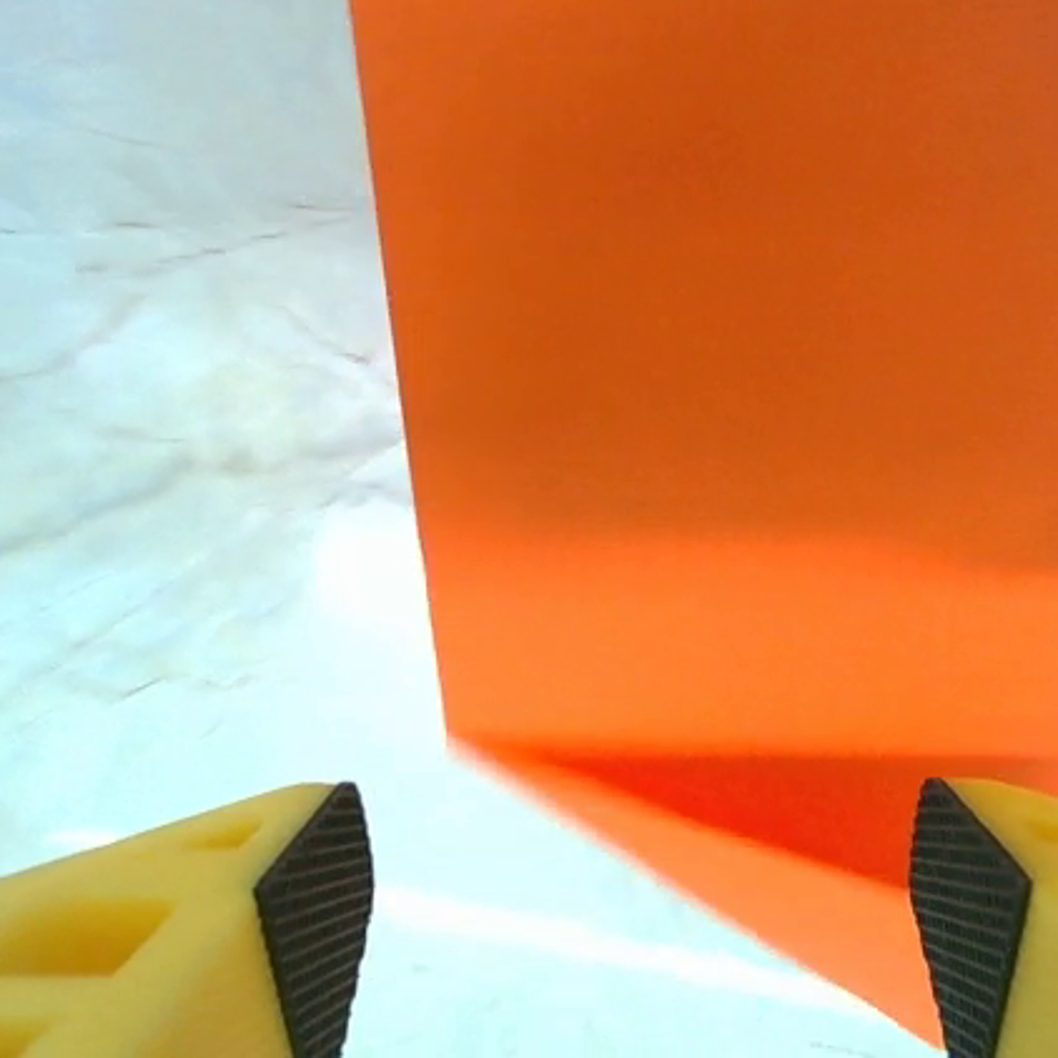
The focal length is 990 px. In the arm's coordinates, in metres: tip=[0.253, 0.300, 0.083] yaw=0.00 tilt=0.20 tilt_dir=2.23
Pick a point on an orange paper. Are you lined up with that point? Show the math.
Orange paper: at (856, 267)
Where the gripper would land: (694, 533)
Offset right in the picture ≈ 0.024 m
Offset up in the picture ≈ 0.045 m
Picture right, in the arm's axes = (cos(yaw), sin(yaw)) = (cos(0.00), sin(0.00)) = (1.000, 0.000)
Picture up, in the arm's axes = (-sin(yaw), cos(yaw)) = (0.000, 1.000)
Move = offset right × picture right + offset up × picture up = 0.024 × (1.000, 0.000) + 0.045 × (0.000, 1.000) = (0.024, 0.045) m
Goal = tip + move = (0.253, 0.300) + (0.024, 0.045) = (0.277, 0.345) m
Distance to move = √(0.024² + 0.045²) = 0.051 m
Lined up (within 0.02 m)? 0.051 ≥ 0.02, so no
